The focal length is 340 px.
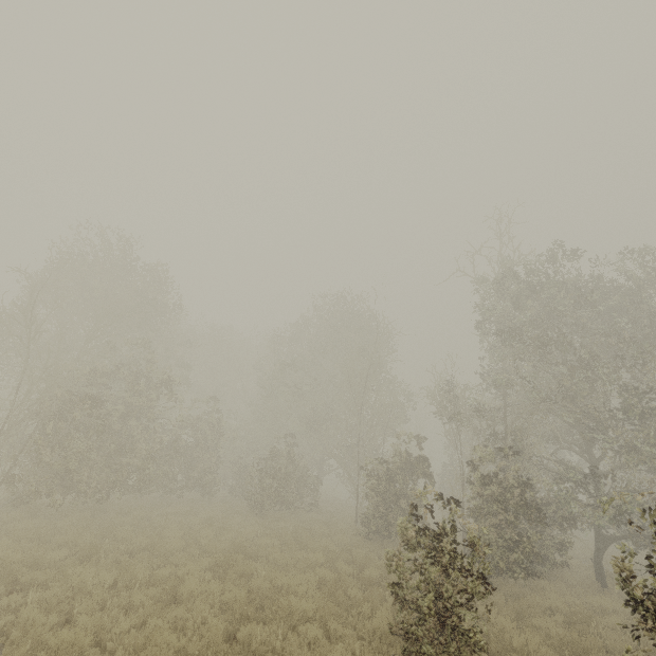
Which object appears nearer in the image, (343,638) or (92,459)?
(343,638)

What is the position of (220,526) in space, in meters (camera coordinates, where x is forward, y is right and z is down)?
(14.26, -4.52, 8.39)

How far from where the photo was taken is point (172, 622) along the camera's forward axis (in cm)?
683

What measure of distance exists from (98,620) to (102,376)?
11.9m

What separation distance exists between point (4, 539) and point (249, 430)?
20.1 m

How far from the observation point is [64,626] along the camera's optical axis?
6185mm

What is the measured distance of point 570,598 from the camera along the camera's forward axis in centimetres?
1091

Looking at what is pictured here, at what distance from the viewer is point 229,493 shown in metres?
22.6

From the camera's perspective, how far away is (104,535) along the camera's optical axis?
38.3 feet

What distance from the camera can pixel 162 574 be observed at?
8634 millimetres

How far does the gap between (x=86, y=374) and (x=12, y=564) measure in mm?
8938

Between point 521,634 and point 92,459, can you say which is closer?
point 521,634

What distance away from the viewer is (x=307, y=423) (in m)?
24.5

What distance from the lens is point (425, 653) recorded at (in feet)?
18.1

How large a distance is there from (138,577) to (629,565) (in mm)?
9600

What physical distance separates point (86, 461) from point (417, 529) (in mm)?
14530

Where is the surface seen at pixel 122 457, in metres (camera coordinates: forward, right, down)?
(15.86, -9.62, 6.10)

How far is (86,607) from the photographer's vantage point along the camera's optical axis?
6884mm

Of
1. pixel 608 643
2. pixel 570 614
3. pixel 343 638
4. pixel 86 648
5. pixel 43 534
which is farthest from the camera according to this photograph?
pixel 43 534

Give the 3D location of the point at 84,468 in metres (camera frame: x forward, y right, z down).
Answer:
(13.51, -9.71, 5.61)

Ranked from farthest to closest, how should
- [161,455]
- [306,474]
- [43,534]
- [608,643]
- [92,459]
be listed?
1. [306,474]
2. [161,455]
3. [92,459]
4. [43,534]
5. [608,643]

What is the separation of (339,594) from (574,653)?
211 inches

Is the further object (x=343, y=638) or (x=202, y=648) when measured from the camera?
(x=343, y=638)
